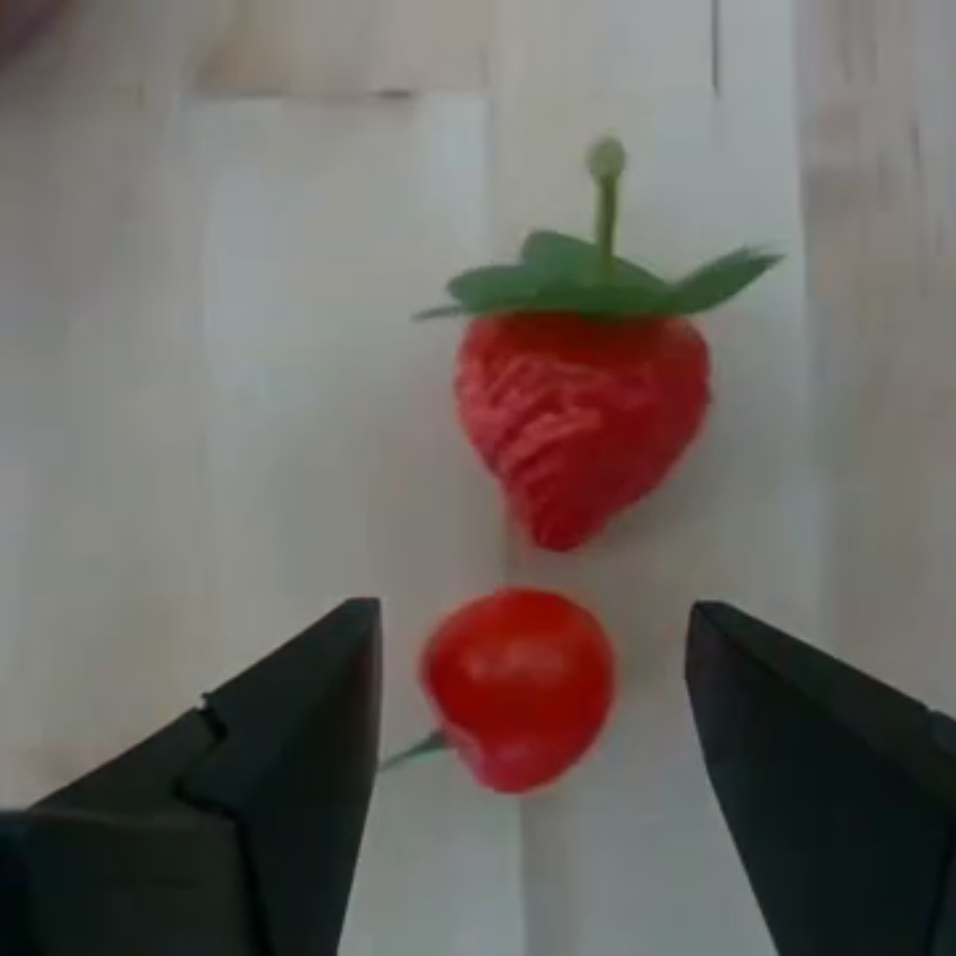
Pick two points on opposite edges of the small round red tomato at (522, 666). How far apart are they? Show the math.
True size ~ 2.7 cm
Edges: (479, 781), (551, 590)
Size in the image = sqrt((551 - 479)**2 + (781 - 590)**2) = 204 px
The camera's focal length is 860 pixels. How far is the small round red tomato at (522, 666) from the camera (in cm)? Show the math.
Distance = focal length * true size / size in the image = 860 * 2.7 / 204 = 11.4 cm
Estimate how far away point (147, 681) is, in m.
0.122
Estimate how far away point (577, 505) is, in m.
0.107
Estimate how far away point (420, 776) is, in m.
0.123
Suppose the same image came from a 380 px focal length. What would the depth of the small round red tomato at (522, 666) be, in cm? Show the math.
Distance = focal length * true size / size in the image = 380 * 2.7 / 204 = 5.0 cm
